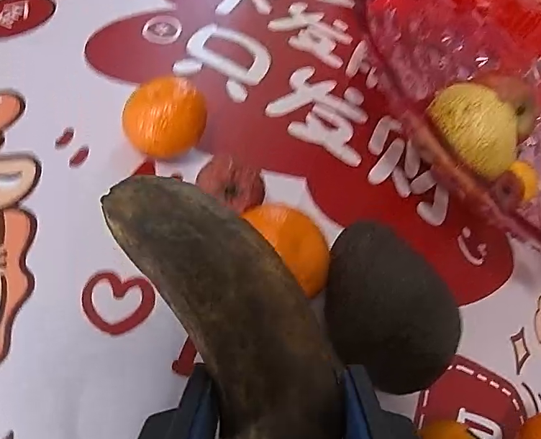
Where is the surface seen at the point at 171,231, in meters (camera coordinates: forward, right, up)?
(0.108, -0.025, -0.003)

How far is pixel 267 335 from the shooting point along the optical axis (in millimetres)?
102

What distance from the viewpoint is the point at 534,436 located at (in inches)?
6.58

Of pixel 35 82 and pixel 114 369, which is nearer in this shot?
pixel 114 369

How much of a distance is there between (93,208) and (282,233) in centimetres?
8.7

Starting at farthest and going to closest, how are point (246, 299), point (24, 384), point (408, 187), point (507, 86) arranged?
point (507, 86)
point (408, 187)
point (24, 384)
point (246, 299)

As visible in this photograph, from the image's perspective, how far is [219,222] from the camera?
0.111 m

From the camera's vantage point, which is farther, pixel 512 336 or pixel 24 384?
pixel 512 336

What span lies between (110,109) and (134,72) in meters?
0.036

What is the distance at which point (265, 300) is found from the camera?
0.346 ft

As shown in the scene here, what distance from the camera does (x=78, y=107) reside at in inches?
8.56

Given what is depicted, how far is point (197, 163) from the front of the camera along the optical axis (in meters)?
0.225

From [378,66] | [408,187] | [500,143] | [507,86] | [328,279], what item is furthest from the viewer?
[507,86]

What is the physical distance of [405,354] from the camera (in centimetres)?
15.5

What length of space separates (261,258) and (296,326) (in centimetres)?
1.9

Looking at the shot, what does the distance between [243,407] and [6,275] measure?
4.85 inches

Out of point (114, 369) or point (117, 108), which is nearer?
point (114, 369)

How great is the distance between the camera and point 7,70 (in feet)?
0.704

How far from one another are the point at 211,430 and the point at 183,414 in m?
0.012

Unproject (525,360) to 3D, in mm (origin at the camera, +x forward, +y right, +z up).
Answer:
(239, 164, -86)

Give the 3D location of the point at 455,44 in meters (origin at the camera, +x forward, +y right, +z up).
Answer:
(0.355, 0.165, 0.163)

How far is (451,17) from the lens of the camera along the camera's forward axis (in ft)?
1.141

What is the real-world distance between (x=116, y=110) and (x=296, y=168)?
0.105 m
